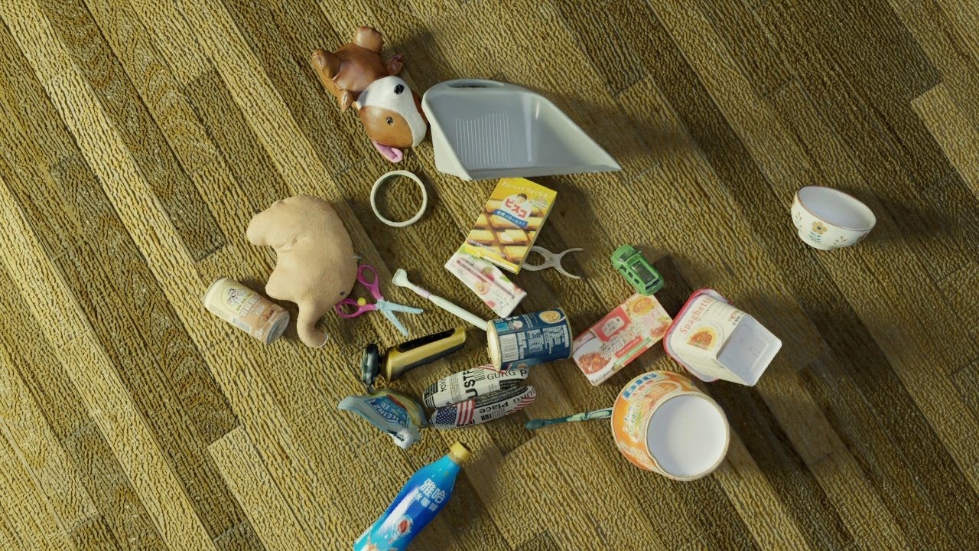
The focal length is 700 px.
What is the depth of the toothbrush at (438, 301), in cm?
106.1
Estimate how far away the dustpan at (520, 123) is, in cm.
97.5
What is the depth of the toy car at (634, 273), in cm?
103.8
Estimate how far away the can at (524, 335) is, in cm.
101.5
